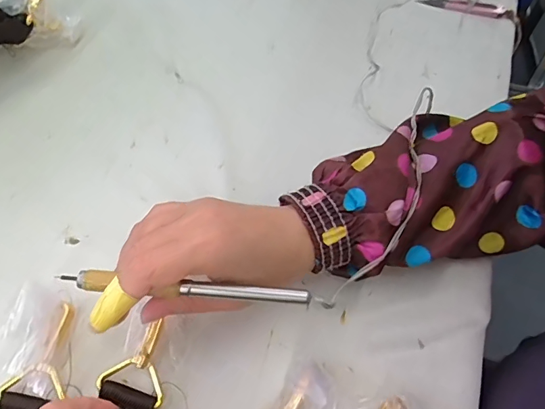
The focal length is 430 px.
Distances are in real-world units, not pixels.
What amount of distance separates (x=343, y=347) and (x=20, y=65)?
0.400 m

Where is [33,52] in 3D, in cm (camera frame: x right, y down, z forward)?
(-23.9, -15.2, 43.2)

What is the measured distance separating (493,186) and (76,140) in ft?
1.096

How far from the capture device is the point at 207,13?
515 millimetres

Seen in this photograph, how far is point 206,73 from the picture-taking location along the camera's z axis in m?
0.435

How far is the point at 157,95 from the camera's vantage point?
0.414 meters

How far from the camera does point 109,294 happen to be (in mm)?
220

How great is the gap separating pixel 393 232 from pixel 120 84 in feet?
1.022

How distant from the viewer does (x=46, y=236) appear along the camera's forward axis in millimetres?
331

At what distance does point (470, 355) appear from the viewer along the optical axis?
0.290 m

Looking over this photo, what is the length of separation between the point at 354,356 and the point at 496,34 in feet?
1.401

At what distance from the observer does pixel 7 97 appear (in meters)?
0.406

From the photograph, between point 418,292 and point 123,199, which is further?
point 123,199

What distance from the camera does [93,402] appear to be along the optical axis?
0.786 ft

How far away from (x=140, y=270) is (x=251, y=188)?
163 millimetres

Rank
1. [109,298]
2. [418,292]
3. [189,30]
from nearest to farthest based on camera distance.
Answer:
1. [109,298]
2. [418,292]
3. [189,30]

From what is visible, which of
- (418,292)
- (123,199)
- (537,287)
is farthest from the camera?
(537,287)

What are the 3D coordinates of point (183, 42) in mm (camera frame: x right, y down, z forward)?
(-97, -176, 468)

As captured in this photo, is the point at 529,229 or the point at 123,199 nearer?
the point at 529,229

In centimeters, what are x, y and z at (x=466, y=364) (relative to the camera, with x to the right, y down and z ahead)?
(12.9, 10.6, 28.6)

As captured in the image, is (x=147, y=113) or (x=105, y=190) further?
(x=147, y=113)

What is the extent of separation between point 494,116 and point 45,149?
0.359 metres

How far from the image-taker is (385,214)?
0.268 m
